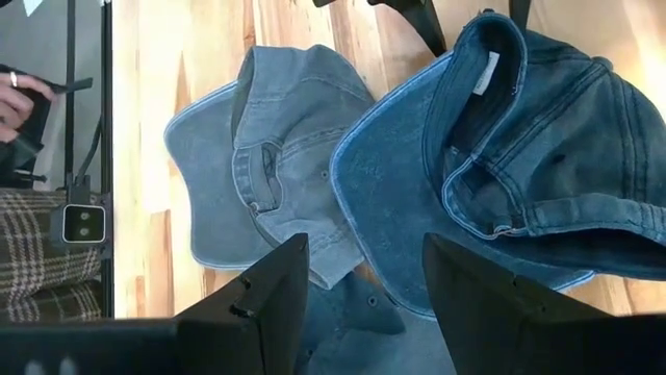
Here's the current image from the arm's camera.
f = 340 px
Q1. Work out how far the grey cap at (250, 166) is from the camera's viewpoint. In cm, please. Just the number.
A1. 33.1

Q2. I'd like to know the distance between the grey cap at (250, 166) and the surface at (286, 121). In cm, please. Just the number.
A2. 6.1

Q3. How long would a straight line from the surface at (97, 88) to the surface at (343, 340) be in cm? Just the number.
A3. 47.5

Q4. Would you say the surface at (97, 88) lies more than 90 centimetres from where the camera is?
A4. no

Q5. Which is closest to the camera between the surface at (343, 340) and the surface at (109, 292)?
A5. surface at (343, 340)

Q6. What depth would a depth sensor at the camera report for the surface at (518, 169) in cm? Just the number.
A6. 24.6

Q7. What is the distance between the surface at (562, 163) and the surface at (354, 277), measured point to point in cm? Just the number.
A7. 17.3

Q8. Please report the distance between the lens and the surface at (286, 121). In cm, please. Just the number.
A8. 30.5

